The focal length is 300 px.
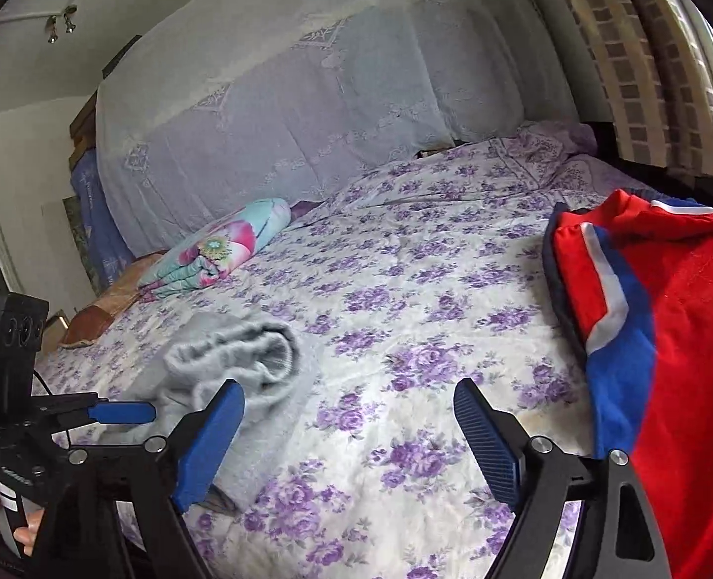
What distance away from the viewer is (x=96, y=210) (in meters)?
1.213

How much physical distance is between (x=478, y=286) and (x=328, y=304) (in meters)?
0.205

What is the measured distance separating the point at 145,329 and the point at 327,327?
51.8cm

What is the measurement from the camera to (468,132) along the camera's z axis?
74.0 centimetres

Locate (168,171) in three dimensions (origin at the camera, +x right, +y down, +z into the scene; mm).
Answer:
(-749, -484, 986)

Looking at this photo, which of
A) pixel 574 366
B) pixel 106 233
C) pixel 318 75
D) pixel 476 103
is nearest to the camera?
pixel 574 366

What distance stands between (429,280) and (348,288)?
4.77 inches

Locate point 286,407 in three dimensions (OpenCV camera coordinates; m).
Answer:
(-0.059, 0.100, 0.239)

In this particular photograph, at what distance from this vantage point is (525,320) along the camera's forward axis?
256 mm

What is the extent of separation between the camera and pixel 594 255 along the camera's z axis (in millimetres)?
242

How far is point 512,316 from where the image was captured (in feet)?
0.886

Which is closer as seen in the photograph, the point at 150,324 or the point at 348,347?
the point at 348,347

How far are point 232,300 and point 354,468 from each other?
47.4cm

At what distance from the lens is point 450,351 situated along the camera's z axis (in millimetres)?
261

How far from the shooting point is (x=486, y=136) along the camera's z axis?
731 millimetres

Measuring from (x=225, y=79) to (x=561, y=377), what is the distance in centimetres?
119.4

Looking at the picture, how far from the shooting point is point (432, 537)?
0.123 meters

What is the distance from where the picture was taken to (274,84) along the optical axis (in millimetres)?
807

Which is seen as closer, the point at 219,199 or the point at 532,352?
the point at 532,352

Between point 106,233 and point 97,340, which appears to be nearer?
point 97,340

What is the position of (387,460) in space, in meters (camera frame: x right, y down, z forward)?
(0.022, 0.116, 0.182)

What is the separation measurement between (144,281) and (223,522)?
0.907 meters

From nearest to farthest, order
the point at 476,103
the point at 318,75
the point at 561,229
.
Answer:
the point at 561,229 < the point at 476,103 < the point at 318,75
